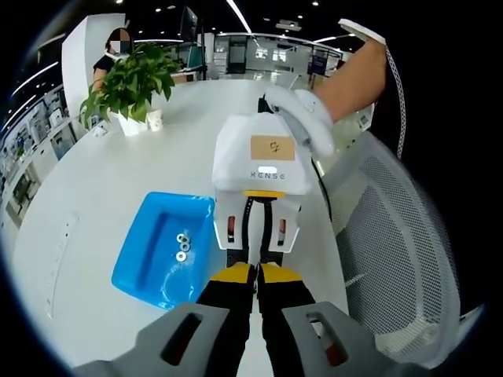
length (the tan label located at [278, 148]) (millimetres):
26
